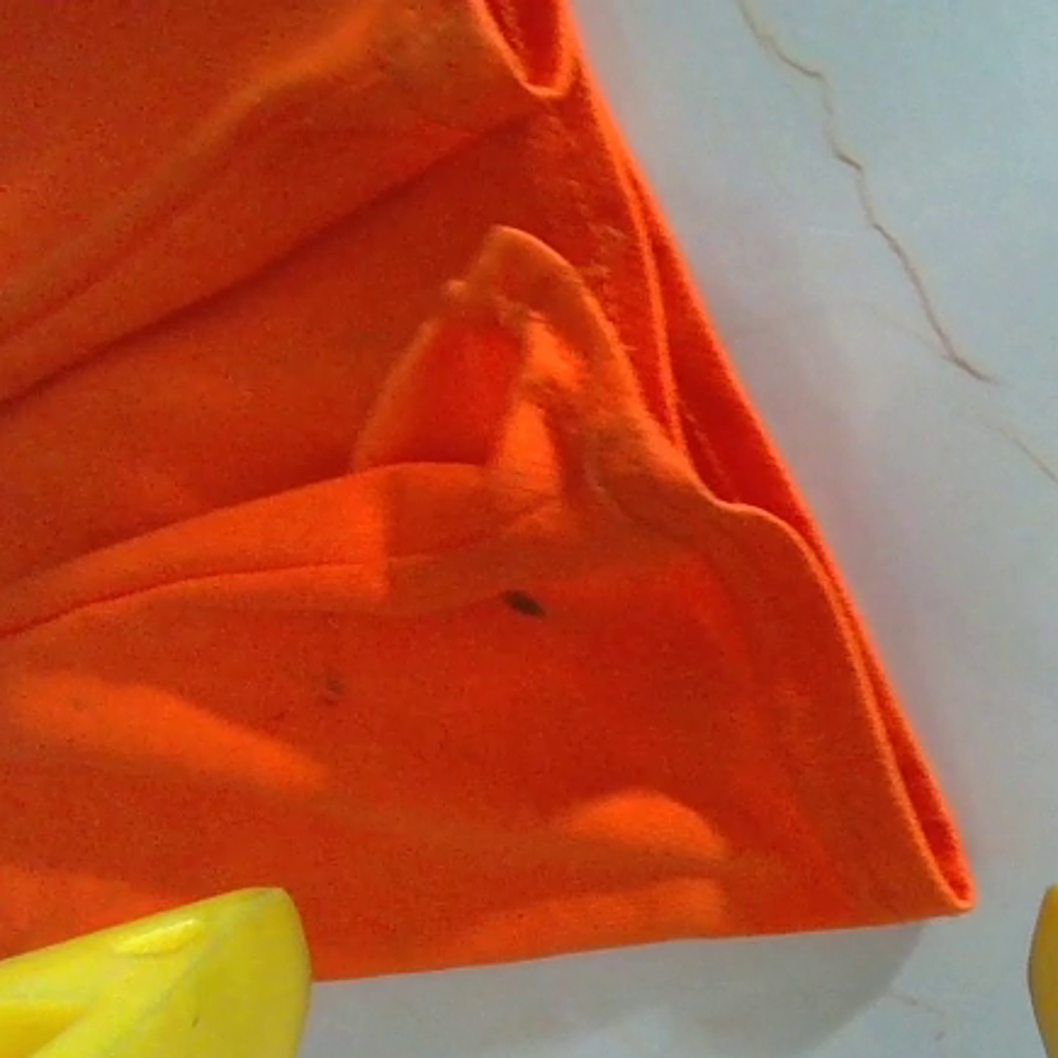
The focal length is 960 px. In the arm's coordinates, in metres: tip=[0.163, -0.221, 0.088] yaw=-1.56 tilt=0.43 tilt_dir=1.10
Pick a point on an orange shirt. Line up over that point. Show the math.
Orange shirt: at (358, 609)
Spot straight below the gripper: (809, 724)
Error right in the picture ≈ -0.077 m
Error up in the picture ≈ 0.013 m
Picture right, in the arm's axes = (cos(yaw), sin(yaw)) = (cos(-1.56), sin(-1.56)) = (0.011, -1.000)
Picture up, in the arm's axes = (-sin(yaw), cos(yaw)) = (1.000, 0.011)
Move = error right × picture right + error up × picture up = -0.077 × (0.011, -1.000) + 0.013 × (1.000, 0.011) = (0.012, 0.077) m
Target = tip + move = (0.163, -0.221) + (0.012, 0.077) = (0.175, -0.144) m
Distance to move = √(0.012² + 0.077²) = 0.078 m
Lined up to begin with (within 0.02 m)? 0.078 ≥ 0.02, so no
